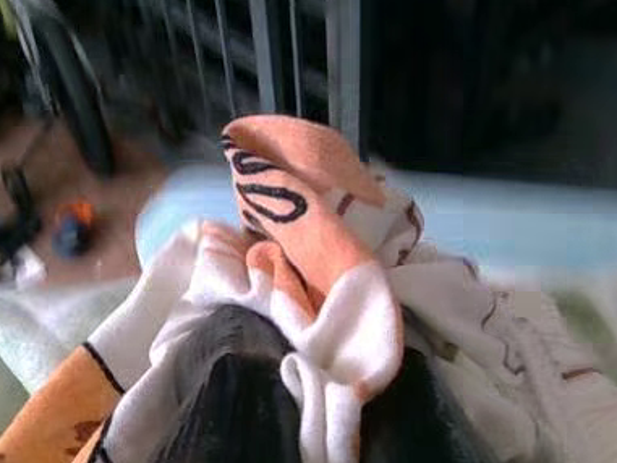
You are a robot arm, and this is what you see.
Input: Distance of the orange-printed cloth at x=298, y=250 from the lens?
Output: 3.5 inches
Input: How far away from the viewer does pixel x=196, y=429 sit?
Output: 2.4 inches
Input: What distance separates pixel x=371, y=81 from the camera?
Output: 40.6 inches
